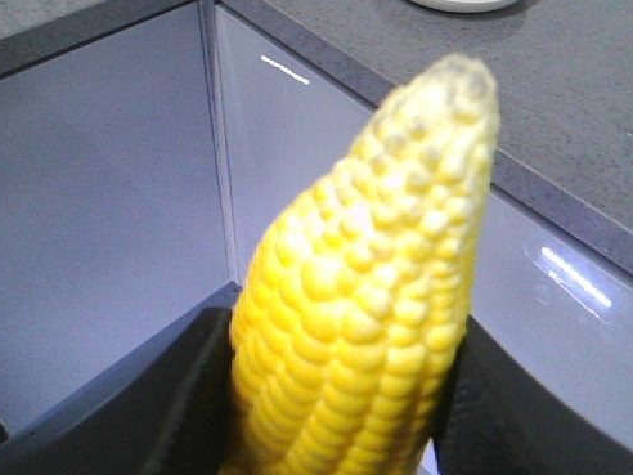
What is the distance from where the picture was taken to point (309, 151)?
0.84 meters

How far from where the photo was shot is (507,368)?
96 millimetres

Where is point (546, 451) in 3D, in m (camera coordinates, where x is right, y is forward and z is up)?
(0.026, 0.075, -0.024)

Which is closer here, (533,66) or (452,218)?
(452,218)

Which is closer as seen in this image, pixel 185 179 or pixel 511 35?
pixel 511 35

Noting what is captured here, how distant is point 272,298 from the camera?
0.335ft

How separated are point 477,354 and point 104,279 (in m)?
1.03

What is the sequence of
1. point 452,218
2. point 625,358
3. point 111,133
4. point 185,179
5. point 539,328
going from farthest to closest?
point 185,179 > point 111,133 > point 539,328 > point 625,358 > point 452,218

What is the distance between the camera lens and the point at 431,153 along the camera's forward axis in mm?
86

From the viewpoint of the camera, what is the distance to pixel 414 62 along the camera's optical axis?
651 mm

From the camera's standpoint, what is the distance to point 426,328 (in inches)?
3.85

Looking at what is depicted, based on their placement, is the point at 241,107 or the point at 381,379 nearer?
the point at 381,379

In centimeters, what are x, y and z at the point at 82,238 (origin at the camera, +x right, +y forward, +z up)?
(-34.3, 95.6, -0.1)

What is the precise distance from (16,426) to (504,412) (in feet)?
4.13

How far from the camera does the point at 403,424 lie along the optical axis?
0.10 meters

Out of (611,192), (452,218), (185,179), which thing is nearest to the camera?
(452,218)

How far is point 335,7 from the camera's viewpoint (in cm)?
71.1

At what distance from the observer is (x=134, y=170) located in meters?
0.94

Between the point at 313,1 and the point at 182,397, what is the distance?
0.69 meters

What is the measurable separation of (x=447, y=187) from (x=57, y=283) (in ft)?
3.23

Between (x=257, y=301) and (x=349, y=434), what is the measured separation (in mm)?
25

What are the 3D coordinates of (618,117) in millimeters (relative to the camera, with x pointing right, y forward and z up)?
(289, 601, 115)
